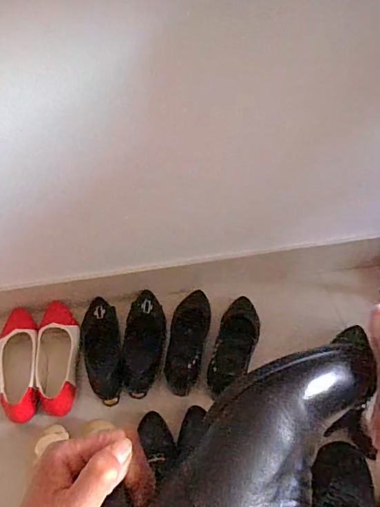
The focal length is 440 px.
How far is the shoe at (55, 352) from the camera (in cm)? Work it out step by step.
Opposite edges: (60, 301), (53, 416)
Real size parallel to the image plane ~ 23.8 cm
Apparent size = sqrt((60 - 53)**2 + (416 - 301)**2) = 115 px
Distance from the camera = focal length * real size / apparent size = 440 * 23.8 / 115 = 91.1 cm
